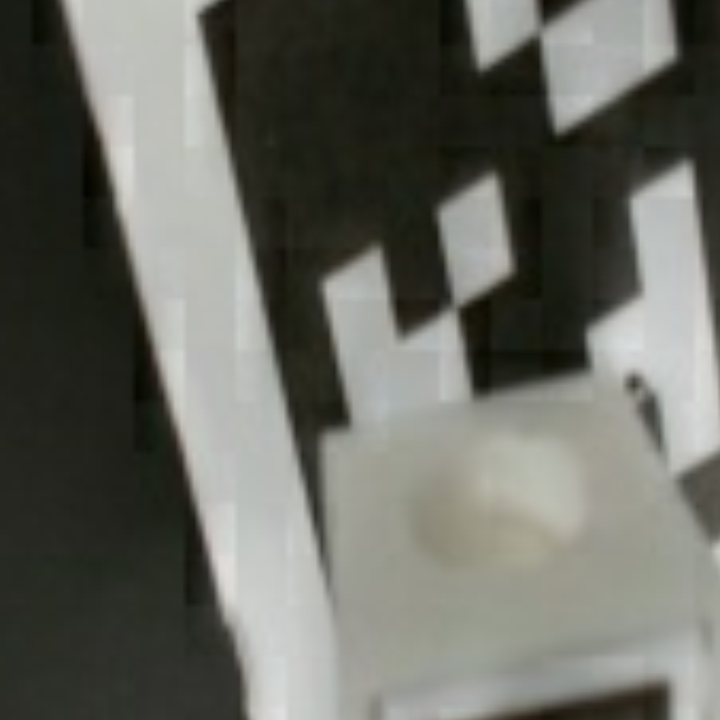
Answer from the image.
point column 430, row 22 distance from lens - 3.8in.
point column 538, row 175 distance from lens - 3.9in.
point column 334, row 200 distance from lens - 3.9in.
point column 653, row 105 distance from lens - 3.9in.
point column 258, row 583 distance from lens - 4.1in.
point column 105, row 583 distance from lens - 4.1in.
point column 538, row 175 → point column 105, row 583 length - 2.0in.
